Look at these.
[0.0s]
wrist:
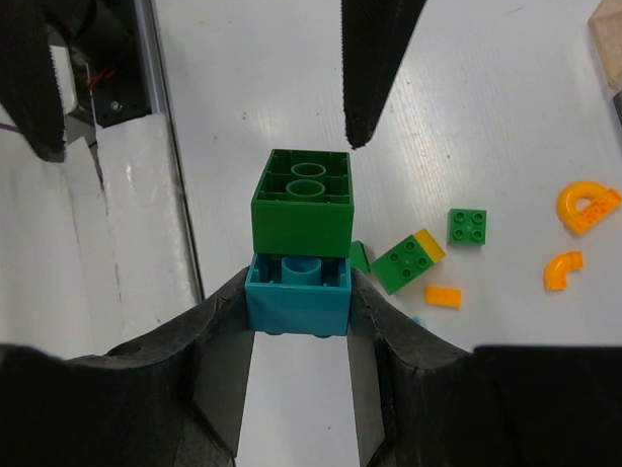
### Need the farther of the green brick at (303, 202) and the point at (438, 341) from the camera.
the green brick at (303, 202)

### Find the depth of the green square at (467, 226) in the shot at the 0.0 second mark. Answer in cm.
36.0 centimeters

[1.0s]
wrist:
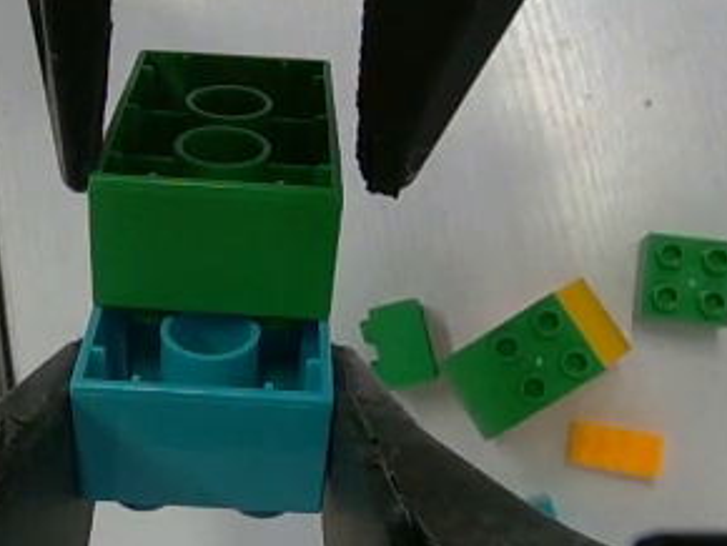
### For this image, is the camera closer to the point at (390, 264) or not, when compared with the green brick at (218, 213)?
no

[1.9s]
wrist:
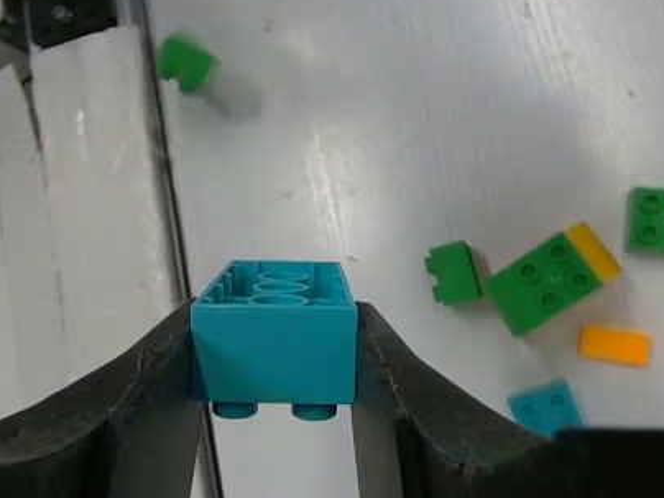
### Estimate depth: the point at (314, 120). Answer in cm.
40.6 centimeters

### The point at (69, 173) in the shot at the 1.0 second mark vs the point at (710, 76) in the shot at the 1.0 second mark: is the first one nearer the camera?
yes

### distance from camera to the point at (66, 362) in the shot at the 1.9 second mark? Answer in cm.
44.1 centimeters

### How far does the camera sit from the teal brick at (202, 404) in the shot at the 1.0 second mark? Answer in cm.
11.6 centimeters

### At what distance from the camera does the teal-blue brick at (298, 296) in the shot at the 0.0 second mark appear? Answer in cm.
11.8 centimeters

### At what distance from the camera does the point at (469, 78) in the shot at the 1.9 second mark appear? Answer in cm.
38.2 centimeters

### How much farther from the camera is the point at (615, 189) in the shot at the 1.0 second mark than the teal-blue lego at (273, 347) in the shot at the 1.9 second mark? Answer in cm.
28.0 centimeters

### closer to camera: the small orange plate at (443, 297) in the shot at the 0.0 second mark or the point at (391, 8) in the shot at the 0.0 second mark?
the point at (391, 8) in the shot at the 0.0 second mark

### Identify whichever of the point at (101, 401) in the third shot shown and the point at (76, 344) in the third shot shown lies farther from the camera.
the point at (76, 344) in the third shot shown

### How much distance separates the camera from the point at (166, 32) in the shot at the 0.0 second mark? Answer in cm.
47.6 centimeters

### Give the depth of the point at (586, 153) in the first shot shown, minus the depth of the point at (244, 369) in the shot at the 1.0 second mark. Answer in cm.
23.7 centimeters

